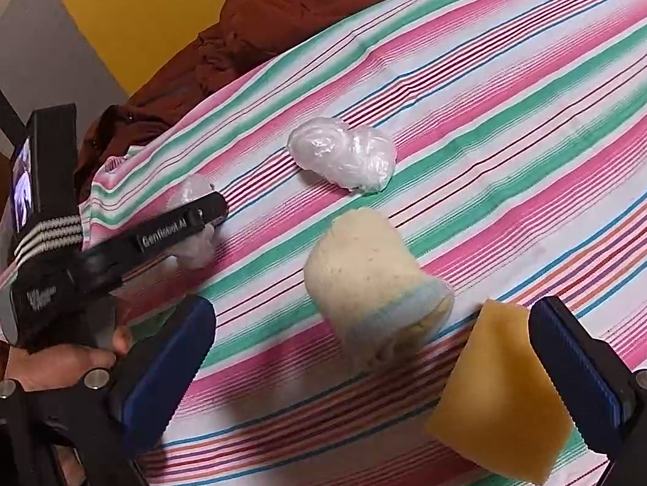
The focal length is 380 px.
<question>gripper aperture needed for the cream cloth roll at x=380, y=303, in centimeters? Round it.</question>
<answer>about 5cm</answer>
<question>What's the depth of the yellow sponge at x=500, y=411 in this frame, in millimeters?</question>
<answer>about 121mm</answer>
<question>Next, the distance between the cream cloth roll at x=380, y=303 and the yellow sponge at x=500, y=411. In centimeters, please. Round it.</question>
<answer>about 7cm</answer>
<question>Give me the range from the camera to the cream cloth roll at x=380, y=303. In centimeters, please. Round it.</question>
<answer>about 16cm</answer>
